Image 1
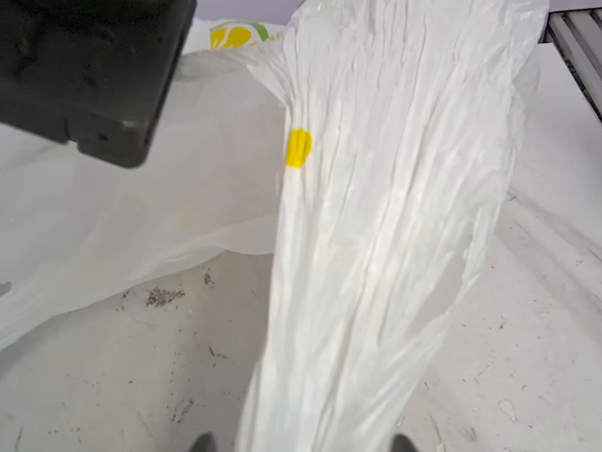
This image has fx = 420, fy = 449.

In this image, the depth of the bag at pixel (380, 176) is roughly twelve centimetres.
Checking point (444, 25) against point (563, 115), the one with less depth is point (444, 25).
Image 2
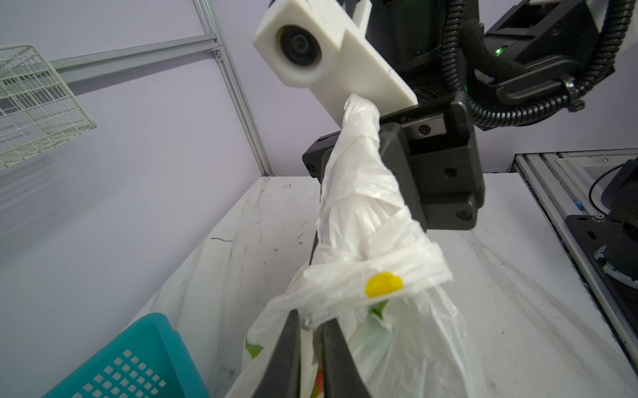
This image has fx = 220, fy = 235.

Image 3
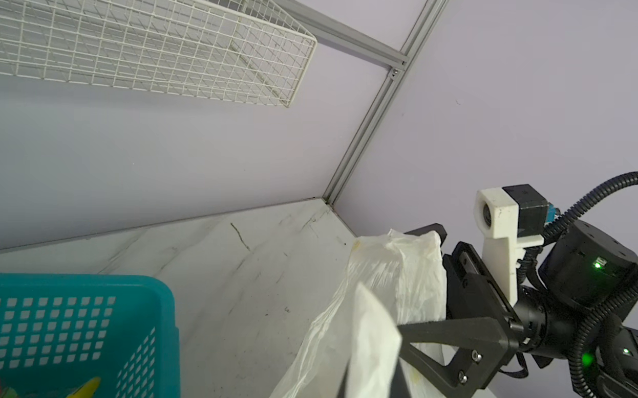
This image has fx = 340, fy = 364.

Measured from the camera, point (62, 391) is forty-two centimetres away.
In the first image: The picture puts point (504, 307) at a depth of twenty-five centimetres.
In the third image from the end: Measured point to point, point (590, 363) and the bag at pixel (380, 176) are eighteen centimetres apart.
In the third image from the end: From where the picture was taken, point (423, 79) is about thirteen centimetres away.
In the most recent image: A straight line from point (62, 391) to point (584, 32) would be eighty-seven centimetres long.
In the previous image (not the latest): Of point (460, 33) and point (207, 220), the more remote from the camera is point (207, 220).
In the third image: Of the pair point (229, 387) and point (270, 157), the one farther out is point (270, 157).
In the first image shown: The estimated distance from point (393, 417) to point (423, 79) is nine centimetres.
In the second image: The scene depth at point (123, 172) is forty-four centimetres.
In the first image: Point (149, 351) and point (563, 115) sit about thirty-eight centimetres from each other.
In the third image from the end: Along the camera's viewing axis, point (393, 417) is eleven centimetres out.
